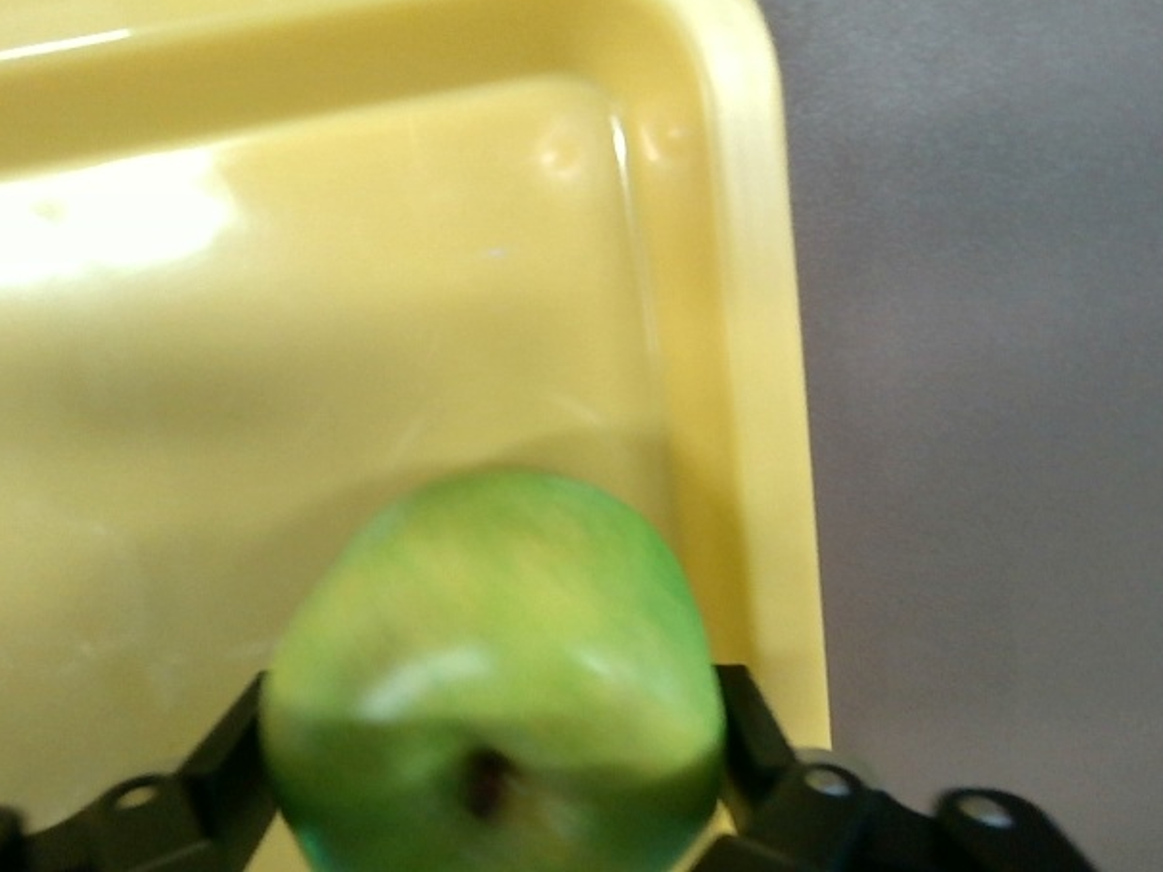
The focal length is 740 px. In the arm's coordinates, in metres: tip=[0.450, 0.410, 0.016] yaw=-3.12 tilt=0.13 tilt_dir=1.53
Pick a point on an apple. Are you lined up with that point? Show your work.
Apple: pixel (495, 677)
Going straight down, the gripper lands at: (509, 642)
Offset right in the image: about 0.003 m
Offset up in the image: about 0.036 m, ignoring height (the point only appears below the landing spot because of the viewpoint)
Image right, in the arm's axes = (cos(yaw), sin(yaw)) = (cos(-3.12), sin(-3.12)) = (-1.000, -0.022)
Image up, in the arm's axes = (-sin(yaw), cos(yaw)) = (0.022, -1.000)
Move = offset right * image right + offset up * image up = 0.003 * (-1.000, -0.022) + 0.036 * (0.022, -1.000) = (-0.002, -0.036) m
Goal = tip + move = (0.450, 0.410) + (-0.002, -0.036) = (0.448, 0.374) m
Distance to move = sqrt((-0.002)^2 + (-0.036)^2) = 0.036 m
Lined up (within 0.02 m)? 0.036 >= 0.02, so no
